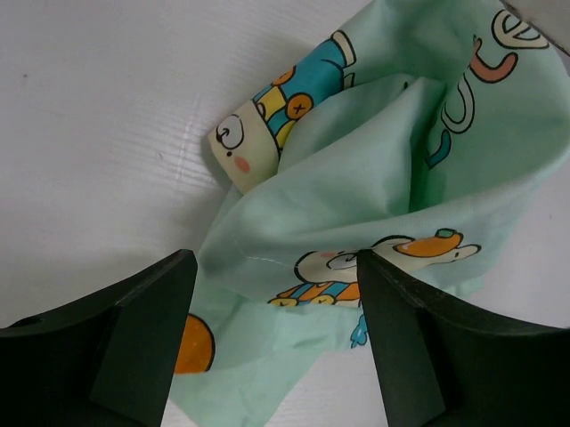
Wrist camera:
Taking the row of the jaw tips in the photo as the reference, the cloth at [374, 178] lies above it.
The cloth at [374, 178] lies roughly 0.05 m from the fingertips.
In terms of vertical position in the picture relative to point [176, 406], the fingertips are further up.
